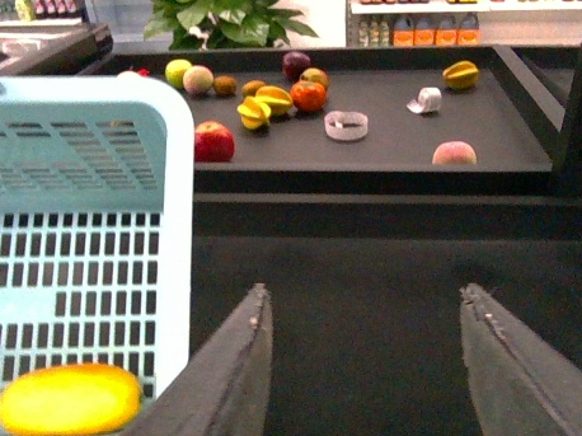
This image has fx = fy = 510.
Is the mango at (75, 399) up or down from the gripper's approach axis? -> down
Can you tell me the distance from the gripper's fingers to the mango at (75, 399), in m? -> 0.370
